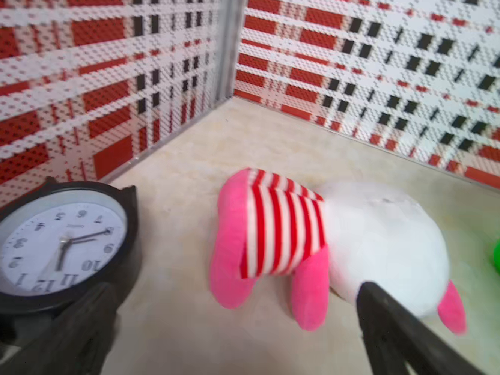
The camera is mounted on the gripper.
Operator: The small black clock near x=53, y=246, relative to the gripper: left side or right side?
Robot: left
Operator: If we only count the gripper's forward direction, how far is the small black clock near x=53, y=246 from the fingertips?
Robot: 0.073 m ahead.
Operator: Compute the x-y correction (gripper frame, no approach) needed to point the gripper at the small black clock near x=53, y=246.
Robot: It's 0.132 m to the left and 0.051 m down.
